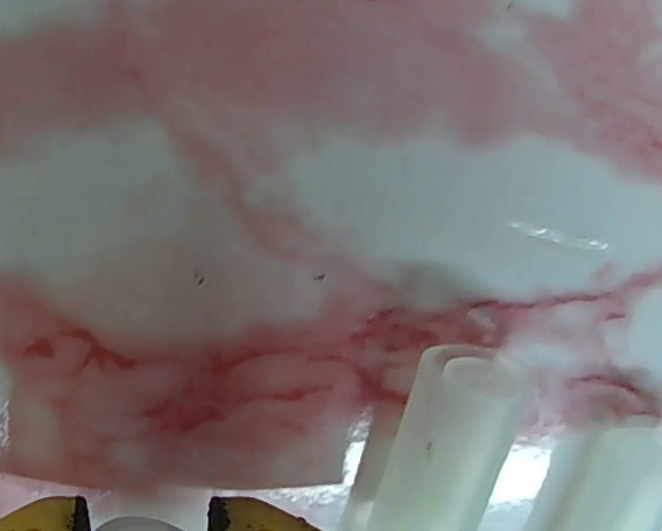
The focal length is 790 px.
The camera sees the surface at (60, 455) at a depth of 10 centimetres.
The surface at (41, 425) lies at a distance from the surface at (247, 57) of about 5 centimetres.
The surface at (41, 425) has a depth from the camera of 10 centimetres.
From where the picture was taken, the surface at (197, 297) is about 9 centimetres away.
